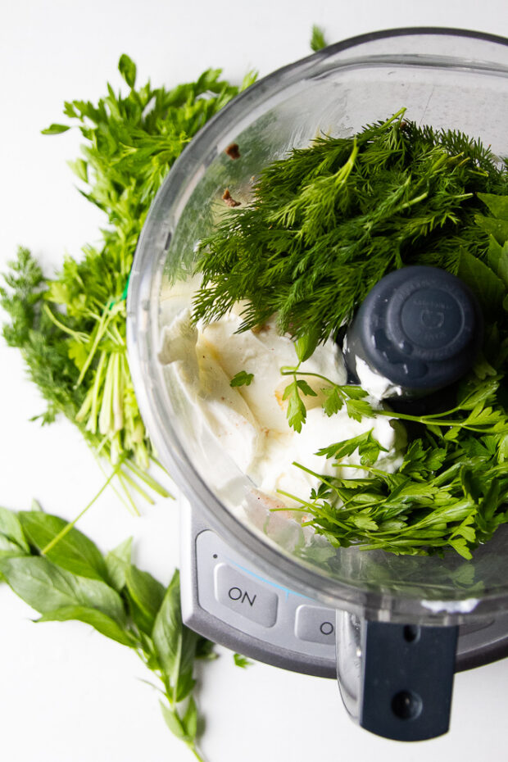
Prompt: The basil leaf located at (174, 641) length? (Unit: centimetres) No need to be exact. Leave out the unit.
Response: 7

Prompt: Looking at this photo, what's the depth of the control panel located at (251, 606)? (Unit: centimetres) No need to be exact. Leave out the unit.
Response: 45

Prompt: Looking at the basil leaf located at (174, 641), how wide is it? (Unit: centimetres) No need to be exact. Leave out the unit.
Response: 2

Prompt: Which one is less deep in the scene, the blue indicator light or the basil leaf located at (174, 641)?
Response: blue indicator light

